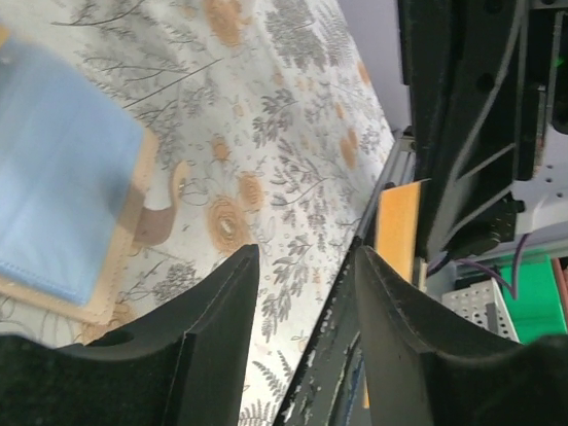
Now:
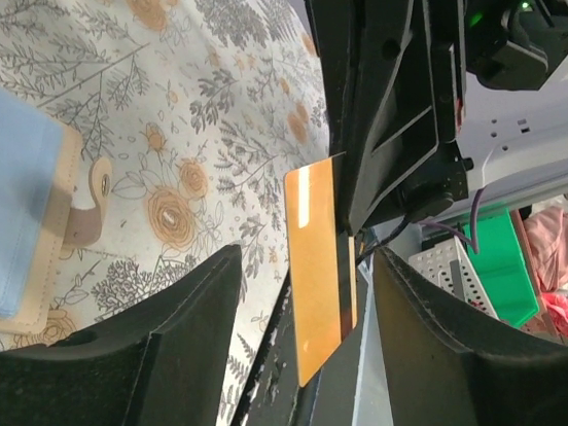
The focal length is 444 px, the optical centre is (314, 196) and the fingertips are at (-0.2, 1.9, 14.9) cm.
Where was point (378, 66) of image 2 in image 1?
[470, 98]
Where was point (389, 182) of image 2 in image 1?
[465, 214]
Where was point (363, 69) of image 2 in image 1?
[455, 100]
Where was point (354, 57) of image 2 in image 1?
[447, 87]
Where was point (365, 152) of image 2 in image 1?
[450, 181]
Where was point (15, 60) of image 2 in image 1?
[109, 63]
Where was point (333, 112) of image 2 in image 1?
[421, 139]
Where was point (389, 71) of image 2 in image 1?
[481, 104]
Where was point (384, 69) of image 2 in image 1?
[476, 102]
